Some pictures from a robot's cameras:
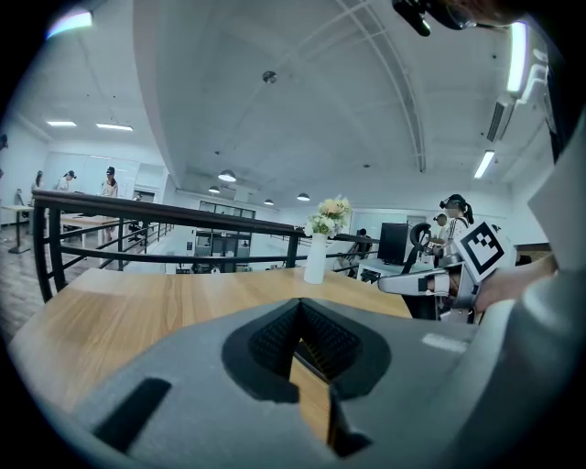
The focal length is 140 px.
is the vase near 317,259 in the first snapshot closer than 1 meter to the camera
Yes
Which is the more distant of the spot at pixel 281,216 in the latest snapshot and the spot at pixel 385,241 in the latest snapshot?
The spot at pixel 281,216 in the latest snapshot
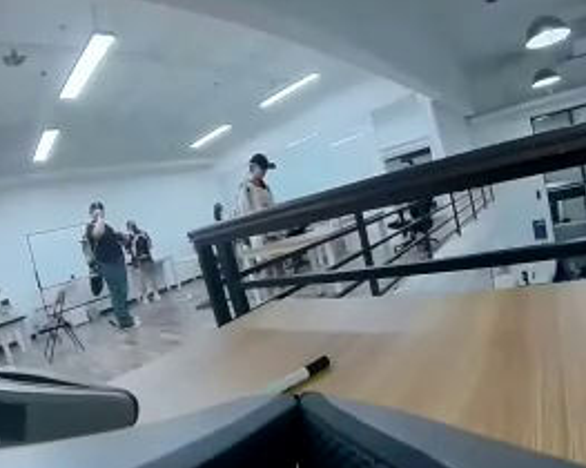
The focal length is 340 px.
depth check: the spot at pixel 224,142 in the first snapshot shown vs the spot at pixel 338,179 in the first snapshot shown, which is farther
The spot at pixel 338,179 in the first snapshot shown
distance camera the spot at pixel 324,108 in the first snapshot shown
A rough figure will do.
2.3 meters
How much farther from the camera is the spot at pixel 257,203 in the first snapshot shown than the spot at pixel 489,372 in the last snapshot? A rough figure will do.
5.9 meters
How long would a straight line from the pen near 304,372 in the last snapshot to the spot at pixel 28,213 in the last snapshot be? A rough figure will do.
6.1 meters
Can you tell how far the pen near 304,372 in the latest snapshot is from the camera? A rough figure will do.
0.5 meters
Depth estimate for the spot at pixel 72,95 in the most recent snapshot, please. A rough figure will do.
3.1 meters
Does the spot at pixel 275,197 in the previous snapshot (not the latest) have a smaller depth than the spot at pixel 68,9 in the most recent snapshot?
No
